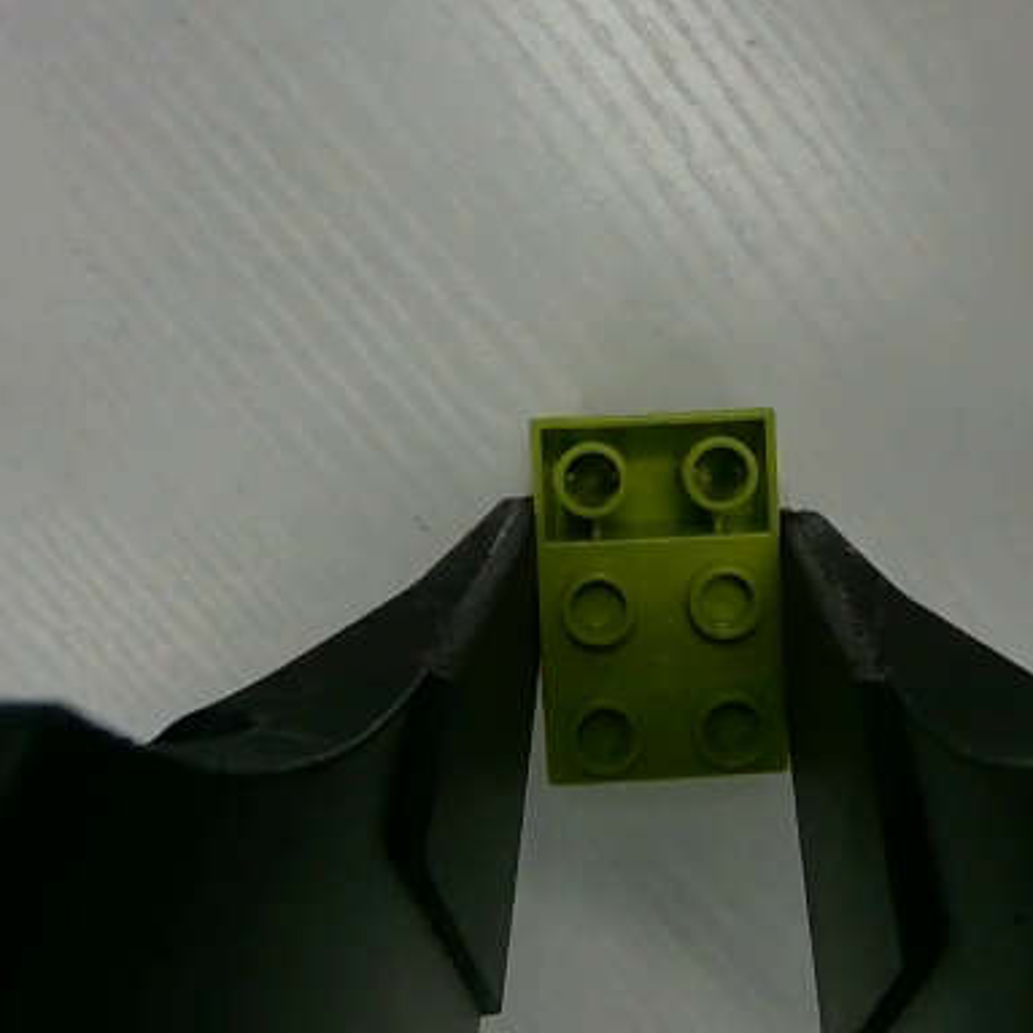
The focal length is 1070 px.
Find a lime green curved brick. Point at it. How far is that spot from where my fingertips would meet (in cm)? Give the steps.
Where the fingertips would meet: at (660, 530), depth ≈ 14.9 cm
Lime green curved brick: at (659, 589), depth ≈ 13.2 cm
Forward = object depth - fingertip depth = 13.2 - 14.9 = -1.7 cm
Right of the fingertips ≈ 0.0 cm
Down from the fingertips ≈ 0.5 cm
Distance = √(forward² + right² + down²) = √((-1.7)² + 0.0² + 0.5²) = 1.8 cm
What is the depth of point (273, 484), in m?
0.150
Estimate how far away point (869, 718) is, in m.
0.077
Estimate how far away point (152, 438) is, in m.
0.148
